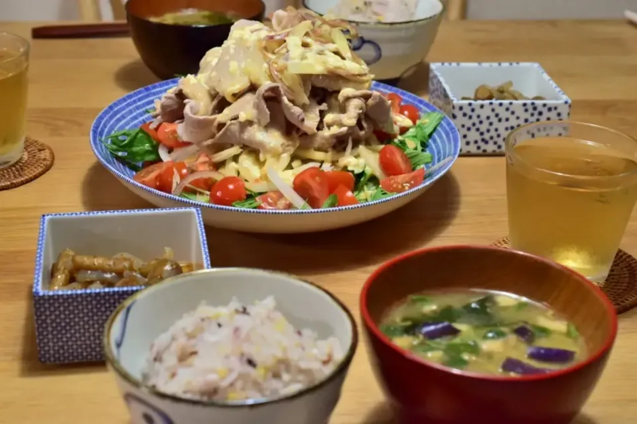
Which is at a greater distance from the camera, the food in white bowl at (238, 354) or the large blue and white plate?
A: the food in white bowl
B: the large blue and white plate
Answer: B
Please give distance of the white ceramic bowl at (494, 112) from the food in white bowl at (238, 354).
A: 265 millimeters
B: 389 millimeters
C: 181 millimeters
Answer: B
Tell me: the white ceramic bowl at (494, 112) or the square polka dot bowl at (102, 238), which is nearer the camera?
A: the white ceramic bowl
B: the square polka dot bowl
Answer: B
distance from camera to the point at (618, 67)?
A: 1048 millimeters
B: 2290 millimeters
C: 480 millimeters
Answer: A
From the camera, how far is the point at (531, 48)?
A: 267 millimeters
B: 1123 millimeters
C: 130 millimeters
D: 548 millimeters
Answer: B
Distance from camera to the point at (221, 197) minus distance to the point at (435, 291): what is it?
A: 148 millimeters
B: 614 millimeters
C: 73 millimeters
D: 302 millimeters
Answer: A
How far are the square polka dot bowl at (102, 238) and the large blue and white plate at (263, 219) from each other?
A: 161 millimeters
B: 92 millimeters
C: 53 millimeters
D: 282 millimeters
Answer: B
